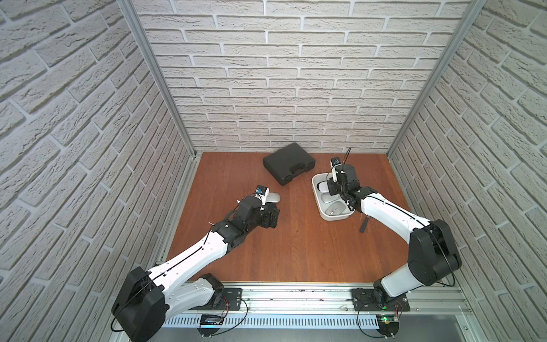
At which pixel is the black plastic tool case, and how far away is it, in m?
(285, 163), 1.117 m
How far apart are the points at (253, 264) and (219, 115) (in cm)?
74.1
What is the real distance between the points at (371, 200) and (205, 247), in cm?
47.7
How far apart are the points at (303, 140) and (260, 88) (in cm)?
39.1
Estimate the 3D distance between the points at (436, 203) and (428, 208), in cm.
5.6
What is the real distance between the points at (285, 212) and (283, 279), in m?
0.294
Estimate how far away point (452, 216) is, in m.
0.810
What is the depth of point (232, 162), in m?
1.185
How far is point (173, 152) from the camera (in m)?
1.065
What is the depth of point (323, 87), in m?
0.955
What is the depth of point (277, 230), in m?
0.930
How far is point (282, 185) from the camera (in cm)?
107.7
